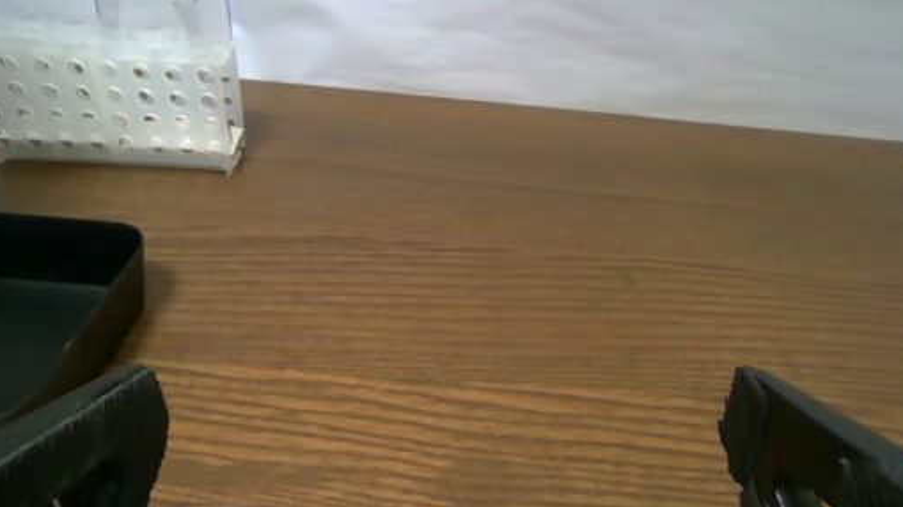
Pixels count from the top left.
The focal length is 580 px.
What is the distance that the fingertips are from the black tray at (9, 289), in m?
The distance separating the black tray from the fingertips is 0.341 m.

Need depth of the white perforated plastic rack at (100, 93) from the camera. Answer in m.
The distance between the camera and the white perforated plastic rack comes out to 0.425 m.

Does the white perforated plastic rack appear on the left or right relative to the tool tip?
To line up with the white perforated plastic rack, the gripper must shift left.

